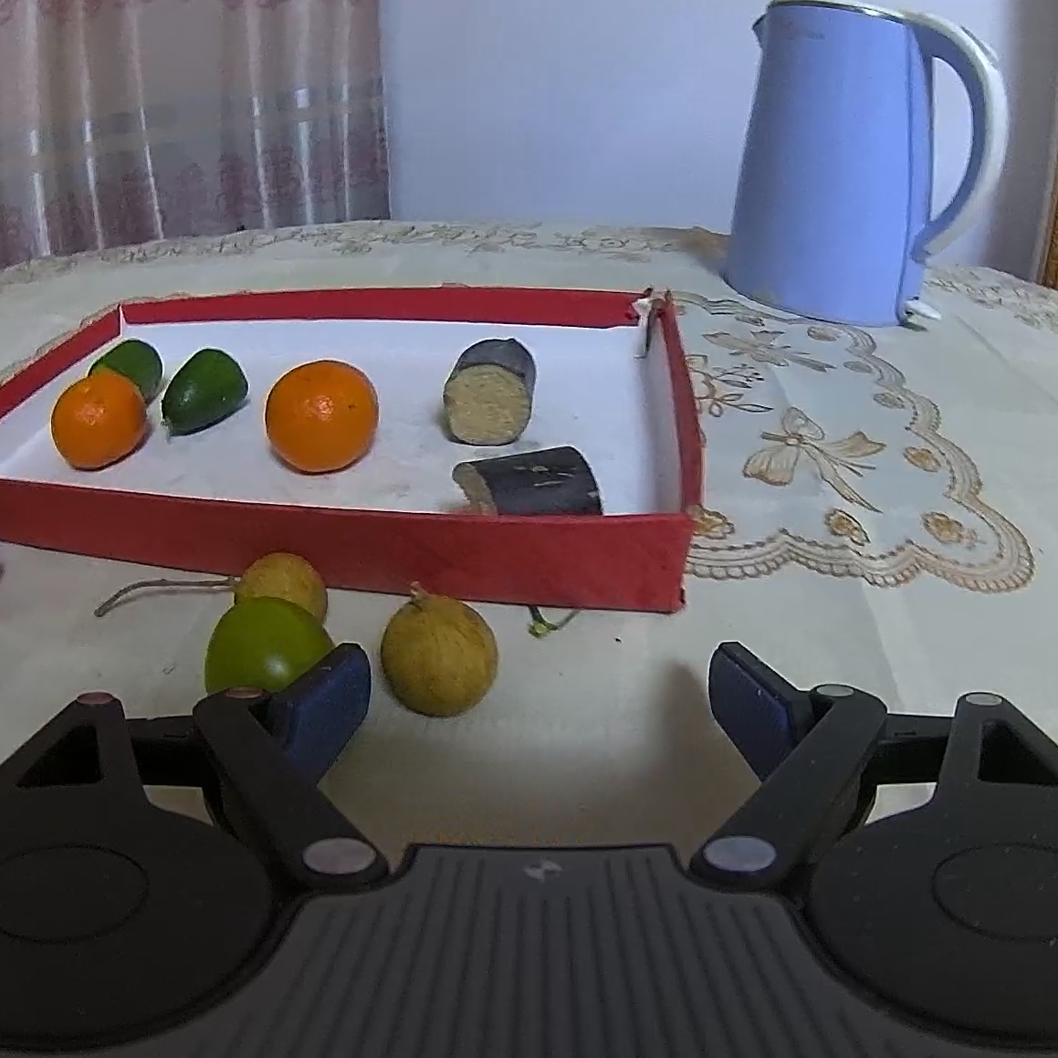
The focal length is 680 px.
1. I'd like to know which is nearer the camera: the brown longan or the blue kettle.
the brown longan
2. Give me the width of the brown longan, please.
29 mm
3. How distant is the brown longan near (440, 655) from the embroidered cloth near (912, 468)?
222 mm
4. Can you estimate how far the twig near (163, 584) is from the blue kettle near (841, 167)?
444 mm
